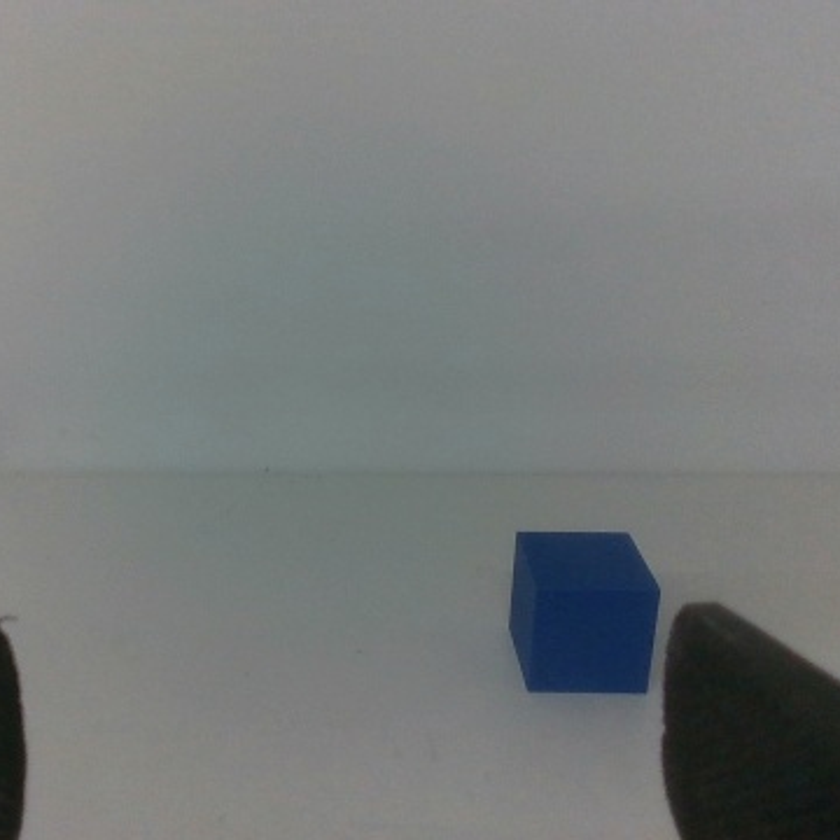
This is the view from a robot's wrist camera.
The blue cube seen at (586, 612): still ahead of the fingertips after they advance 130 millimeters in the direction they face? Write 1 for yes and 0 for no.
1
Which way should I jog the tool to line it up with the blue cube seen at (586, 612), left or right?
For the blue cube seen at (586, 612), it's right.
